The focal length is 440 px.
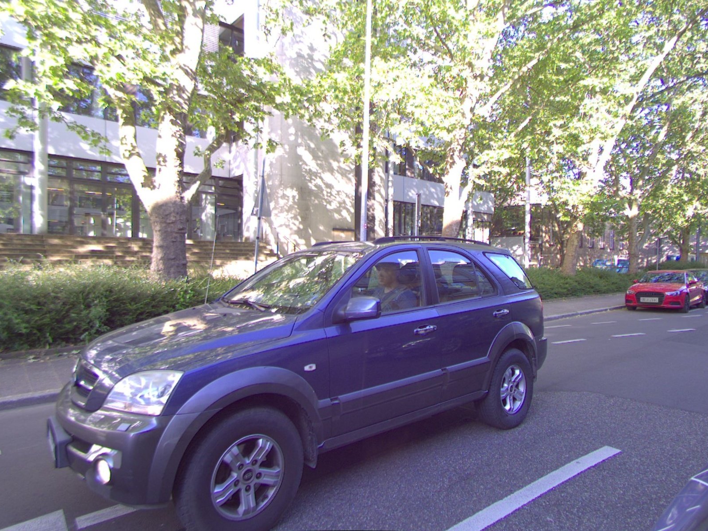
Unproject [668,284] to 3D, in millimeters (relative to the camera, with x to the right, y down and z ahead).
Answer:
(10684, 611, 14967)

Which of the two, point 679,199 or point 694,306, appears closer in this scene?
point 694,306

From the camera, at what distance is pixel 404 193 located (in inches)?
1191

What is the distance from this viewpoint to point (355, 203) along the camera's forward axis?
21.2 metres

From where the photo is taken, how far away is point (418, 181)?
31092 millimetres

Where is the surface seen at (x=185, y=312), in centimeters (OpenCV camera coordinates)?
(-123, 33, 320)

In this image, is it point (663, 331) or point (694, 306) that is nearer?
point (663, 331)

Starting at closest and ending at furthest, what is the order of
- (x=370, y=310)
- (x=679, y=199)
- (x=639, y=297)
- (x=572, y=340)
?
(x=370, y=310), (x=572, y=340), (x=639, y=297), (x=679, y=199)

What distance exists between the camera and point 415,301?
12.0 feet

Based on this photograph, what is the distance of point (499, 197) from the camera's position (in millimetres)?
44319

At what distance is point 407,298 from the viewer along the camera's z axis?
364 centimetres

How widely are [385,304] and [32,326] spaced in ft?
19.6

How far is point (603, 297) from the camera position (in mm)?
18624

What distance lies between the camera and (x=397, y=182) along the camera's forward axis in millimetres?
29714

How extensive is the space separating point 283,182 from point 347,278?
16.6 meters

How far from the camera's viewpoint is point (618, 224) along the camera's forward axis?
4989 cm

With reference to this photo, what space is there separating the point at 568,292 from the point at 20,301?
1804 centimetres

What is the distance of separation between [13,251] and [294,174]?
1026 cm

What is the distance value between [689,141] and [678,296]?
18.5 metres

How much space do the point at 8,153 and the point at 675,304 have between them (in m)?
27.9

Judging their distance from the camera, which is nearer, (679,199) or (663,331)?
(663,331)

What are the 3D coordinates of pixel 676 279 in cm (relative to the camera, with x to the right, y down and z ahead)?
(1123, 47, 1538)

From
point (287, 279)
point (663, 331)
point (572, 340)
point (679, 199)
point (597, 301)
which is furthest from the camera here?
point (679, 199)
